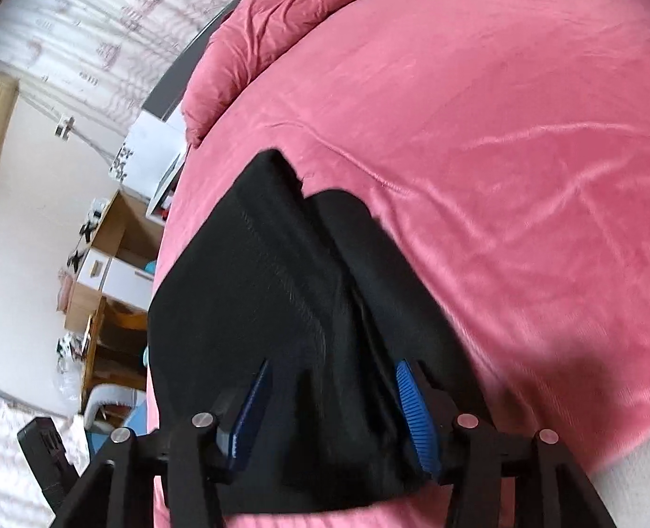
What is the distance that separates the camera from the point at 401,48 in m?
0.323

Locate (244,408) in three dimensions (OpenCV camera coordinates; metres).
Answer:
(-0.026, 0.045, 0.081)

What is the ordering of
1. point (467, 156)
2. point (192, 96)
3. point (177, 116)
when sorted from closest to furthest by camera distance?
point (467, 156)
point (192, 96)
point (177, 116)

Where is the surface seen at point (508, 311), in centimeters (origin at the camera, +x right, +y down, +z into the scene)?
(10.0, 2.4, 13.3)

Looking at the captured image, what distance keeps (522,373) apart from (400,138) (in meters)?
0.216

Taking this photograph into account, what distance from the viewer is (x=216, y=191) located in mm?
540

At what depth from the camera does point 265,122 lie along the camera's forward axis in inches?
20.85

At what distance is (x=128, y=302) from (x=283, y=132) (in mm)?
1518

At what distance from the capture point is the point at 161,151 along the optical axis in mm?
1698

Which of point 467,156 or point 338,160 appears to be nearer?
point 467,156

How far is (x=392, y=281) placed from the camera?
0.162m

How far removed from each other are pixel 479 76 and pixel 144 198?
238.2 cm

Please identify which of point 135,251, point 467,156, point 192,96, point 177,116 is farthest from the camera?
point 135,251

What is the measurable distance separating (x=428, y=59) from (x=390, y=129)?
0.133 metres

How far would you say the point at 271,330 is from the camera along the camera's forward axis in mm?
192

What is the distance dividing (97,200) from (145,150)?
2.194 feet

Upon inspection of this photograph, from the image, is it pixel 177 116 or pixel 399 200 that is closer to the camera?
pixel 399 200

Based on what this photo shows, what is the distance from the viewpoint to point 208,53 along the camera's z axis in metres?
0.931

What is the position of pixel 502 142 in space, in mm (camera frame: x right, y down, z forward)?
(131, -94, 173)

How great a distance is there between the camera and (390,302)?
15.6 cm

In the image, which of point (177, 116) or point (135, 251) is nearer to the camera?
point (177, 116)

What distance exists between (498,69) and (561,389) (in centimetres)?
27.9

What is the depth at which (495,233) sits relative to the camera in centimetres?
15.5
